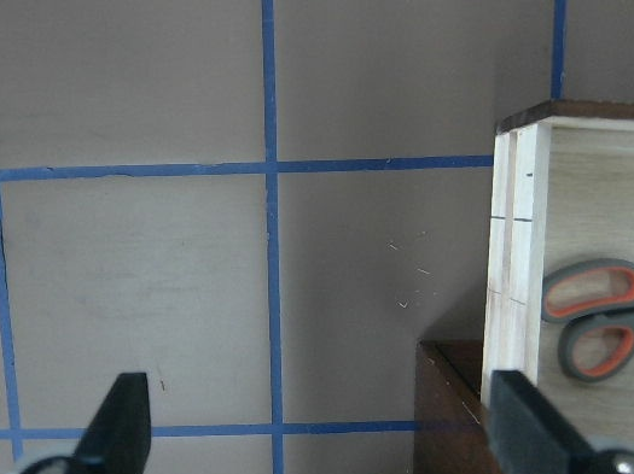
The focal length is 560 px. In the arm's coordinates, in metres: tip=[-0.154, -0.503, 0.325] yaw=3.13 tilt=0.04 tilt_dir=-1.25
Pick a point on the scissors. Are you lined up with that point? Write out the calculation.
Scissors: pixel (595, 319)
Going straight down, the gripper lands at: (292, 265)
Gap right in the picture ≈ 0.201 m
Gap up in the picture ≈ -0.023 m
Picture right, in the arm's axes = (cos(yaw), sin(yaw)) = (cos(3.13), sin(3.13)) = (-1.000, 0.012)
Picture up, in the arm's axes = (-sin(yaw), cos(yaw)) = (-0.012, -1.000)
Move = gap right * picture right + gap up * picture up = 0.201 * (-1.000, 0.012) + (-0.023) * (-0.012, -1.000) = (-0.201, 0.025) m
New position = tip + move = (-0.154, -0.503) + (-0.201, 0.025) = (-0.355, -0.478) m
Distance to move = sqrt((-0.201)^2 + 0.025^2) = 0.203 m
Lined up (within 0.02 m)? 0.203 >= 0.02, so no
